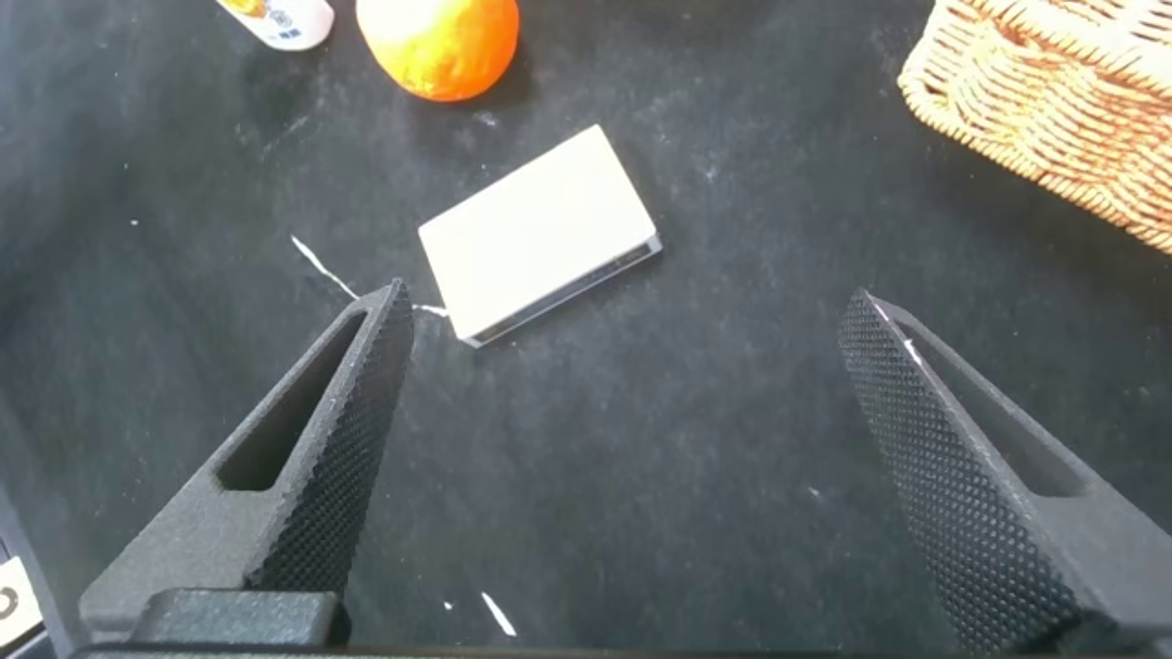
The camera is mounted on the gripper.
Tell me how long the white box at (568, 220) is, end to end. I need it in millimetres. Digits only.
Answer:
96
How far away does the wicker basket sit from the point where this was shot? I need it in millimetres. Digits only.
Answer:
184
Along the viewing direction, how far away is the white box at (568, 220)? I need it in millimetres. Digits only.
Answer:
259
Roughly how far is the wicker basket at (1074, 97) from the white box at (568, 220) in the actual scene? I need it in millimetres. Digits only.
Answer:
178
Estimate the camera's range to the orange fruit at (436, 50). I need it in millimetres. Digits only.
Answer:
266
